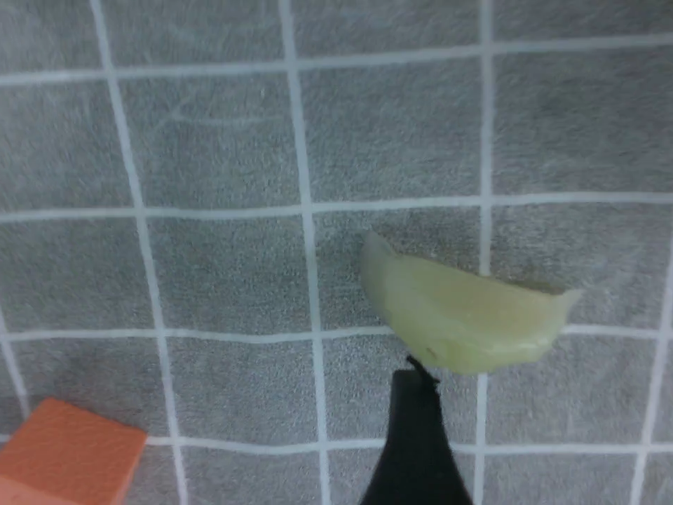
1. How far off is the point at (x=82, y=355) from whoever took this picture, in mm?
192 mm, roughly.
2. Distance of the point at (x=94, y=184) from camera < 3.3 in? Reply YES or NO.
NO
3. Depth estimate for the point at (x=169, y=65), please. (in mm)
It's 162 mm away.
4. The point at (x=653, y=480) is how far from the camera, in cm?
Around 19.4 cm.
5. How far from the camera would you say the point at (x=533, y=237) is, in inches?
Approximately 6.8 in.
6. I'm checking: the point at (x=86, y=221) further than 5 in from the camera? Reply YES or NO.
YES
